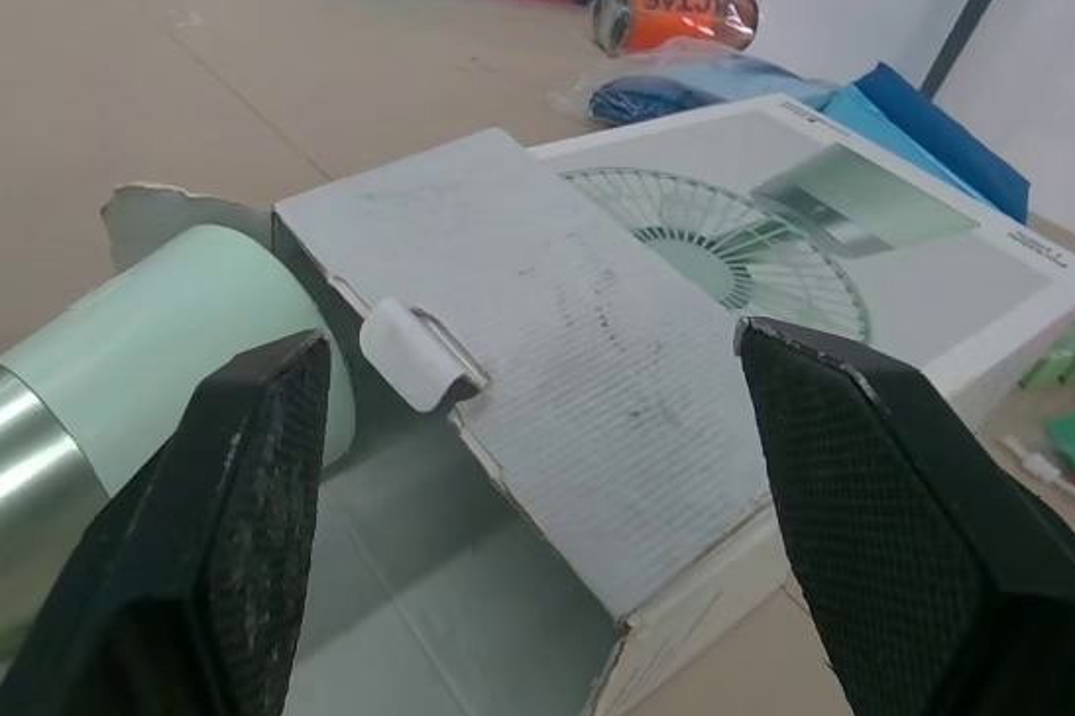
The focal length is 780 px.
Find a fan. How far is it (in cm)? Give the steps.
Pixel: (749, 258)
Endpoints: (581, 171), (870, 324)
Size in the image = √((870 − 581)² + (324 − 171)²) = 327 px
Real size ≈ 10.2 cm
Distance from the camera = focal length × real size / size in the image = 780 × 10.2 / 327 = 24.3 cm
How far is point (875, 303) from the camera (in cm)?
23.2
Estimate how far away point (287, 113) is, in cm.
42.6
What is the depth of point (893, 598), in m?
0.067
